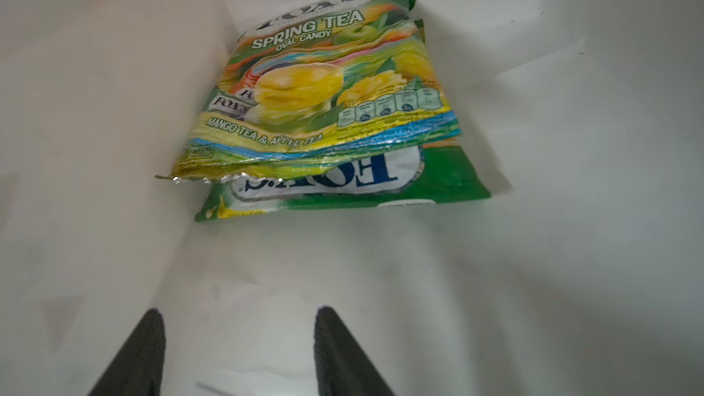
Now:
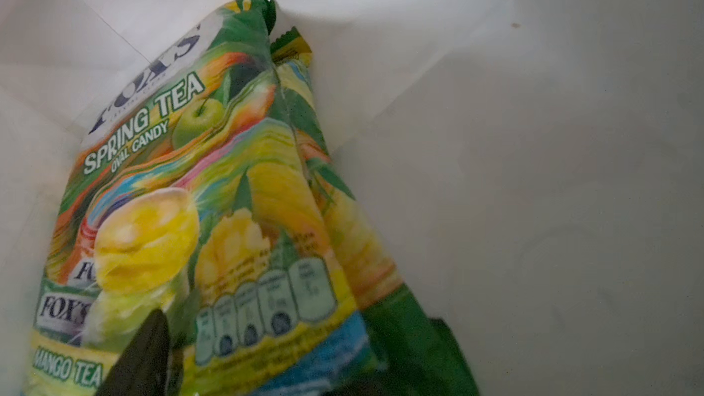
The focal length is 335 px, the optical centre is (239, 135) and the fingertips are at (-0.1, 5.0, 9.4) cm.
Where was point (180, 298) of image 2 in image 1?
[322, 112]
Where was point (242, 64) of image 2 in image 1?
[397, 11]
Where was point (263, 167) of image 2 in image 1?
[406, 54]
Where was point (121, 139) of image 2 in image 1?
[289, 34]
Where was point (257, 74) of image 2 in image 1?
[406, 18]
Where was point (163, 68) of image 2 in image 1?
[330, 4]
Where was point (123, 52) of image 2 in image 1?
out of view
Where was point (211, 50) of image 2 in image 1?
[374, 1]
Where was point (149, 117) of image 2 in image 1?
[317, 26]
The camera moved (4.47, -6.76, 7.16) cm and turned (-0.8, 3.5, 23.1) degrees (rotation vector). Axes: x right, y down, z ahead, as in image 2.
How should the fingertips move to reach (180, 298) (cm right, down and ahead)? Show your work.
Same point in image 1: (322, 112)
Lens distortion: small
With the camera's turn undone = (322, 112) rotated by (0.8, -3.5, -23.1) degrees = (285, 81)
Parallax in y = 81 - 298 = -217 px
Pixels from centre = 81 - 135 = -54 px
Depth = (focal length * move down - pixels from centre * move ahead) / parallax = (335 * (-6.76) - (-54) * 7.16) / (-217) = (-2264.6 - (-386.64)) / (-217) = -1877.96 / (-217) = 8.7 cm
Right of the camera: about -1.5 cm
Down from the camera: about 3.9 cm
From the fingertips = (right, down, depth) - fingertips = (-1.5, 3.9, 8.7) - (-0.1, 5.0, 9.4) = (-1.4, -1.1, -0.7) cm
Is that point where the fingertips would close? maybe
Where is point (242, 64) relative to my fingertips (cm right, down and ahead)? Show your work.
Same point in image 1: (397, 11)
Lens distortion: small, but non-square pixels can throw off triangulation
Estimated depth: about 12.0 cm
Right of the camera = (x - centre x) * depth / focal length = (242 - 239) * 12.0 / 335 = 0.1 cm
Down from the camera = (y - centre y) * depth / focal length = (64 - 135) * 12.0 / 335 = -2.5 cm
From the fingertips = (right, down, depth) - fingertips = (0.1, -2.5, 12.0) - (-0.1, 5.0, 9.4) = (0.2, -7.5, 2.6) cm
Is that point where the fingertips would close? no
